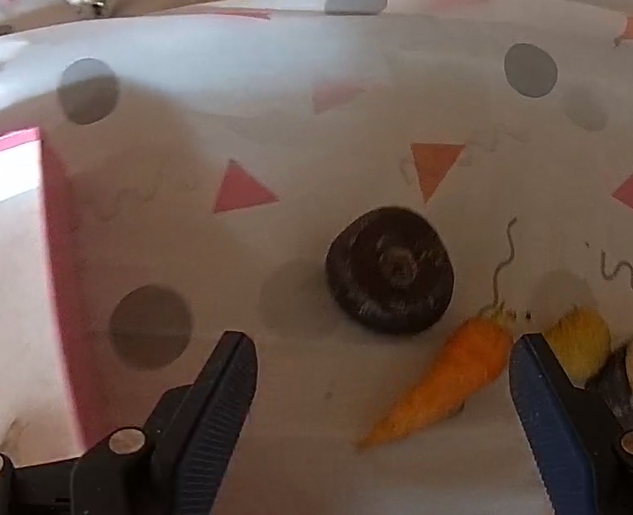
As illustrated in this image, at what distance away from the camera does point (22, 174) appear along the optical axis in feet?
0.60

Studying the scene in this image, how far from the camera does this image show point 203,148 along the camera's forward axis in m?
0.21

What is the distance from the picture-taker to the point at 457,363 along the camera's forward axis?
0.513 ft

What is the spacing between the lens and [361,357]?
6.74 inches

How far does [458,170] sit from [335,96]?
66mm

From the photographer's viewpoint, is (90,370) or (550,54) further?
(550,54)

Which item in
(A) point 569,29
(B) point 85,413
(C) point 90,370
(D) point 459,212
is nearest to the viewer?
(B) point 85,413

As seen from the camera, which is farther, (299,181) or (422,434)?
(299,181)

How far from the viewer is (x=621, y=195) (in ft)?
0.69

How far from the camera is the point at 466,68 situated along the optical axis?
233 millimetres

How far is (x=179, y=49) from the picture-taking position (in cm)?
21.1

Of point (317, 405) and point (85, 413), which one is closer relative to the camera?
point (85, 413)

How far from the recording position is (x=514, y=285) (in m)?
0.19

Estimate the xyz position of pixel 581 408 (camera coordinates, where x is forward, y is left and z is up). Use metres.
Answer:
(0.080, -0.047, -0.029)

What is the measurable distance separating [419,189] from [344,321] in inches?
2.62

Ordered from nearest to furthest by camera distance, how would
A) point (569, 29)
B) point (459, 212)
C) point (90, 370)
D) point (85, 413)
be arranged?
point (85, 413), point (90, 370), point (459, 212), point (569, 29)

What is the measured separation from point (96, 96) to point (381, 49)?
0.452ft

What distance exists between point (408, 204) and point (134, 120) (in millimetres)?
126

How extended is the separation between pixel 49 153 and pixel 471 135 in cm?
18.2

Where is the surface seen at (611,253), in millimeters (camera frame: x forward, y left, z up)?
(195, -128, -1)

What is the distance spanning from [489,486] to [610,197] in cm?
14.5

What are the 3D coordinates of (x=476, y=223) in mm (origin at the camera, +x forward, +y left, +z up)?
(199, -65, 13)

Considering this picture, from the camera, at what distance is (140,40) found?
20.7 centimetres
